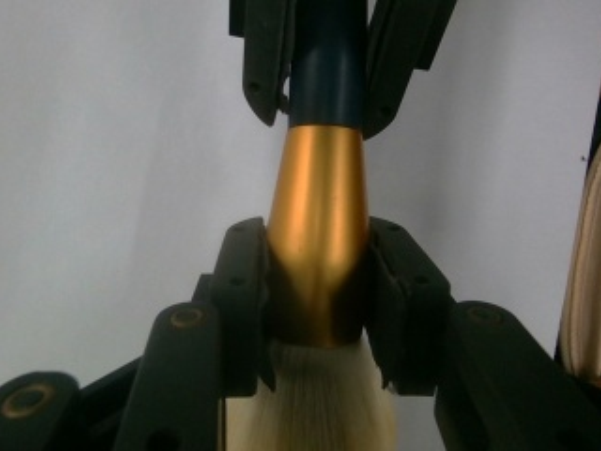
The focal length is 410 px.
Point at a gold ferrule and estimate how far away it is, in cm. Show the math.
Pixel: (316, 230)
Edges: (317, 126), (317, 346)
Apparent size = 346 - 126 = 220 px
Physical size: about 4.1 cm
Distance = focal length * physical size / apparent size = 410 * 4.1 / 220 = 7.6 cm
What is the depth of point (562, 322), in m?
0.232
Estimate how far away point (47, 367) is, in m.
0.146
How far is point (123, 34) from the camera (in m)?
0.157
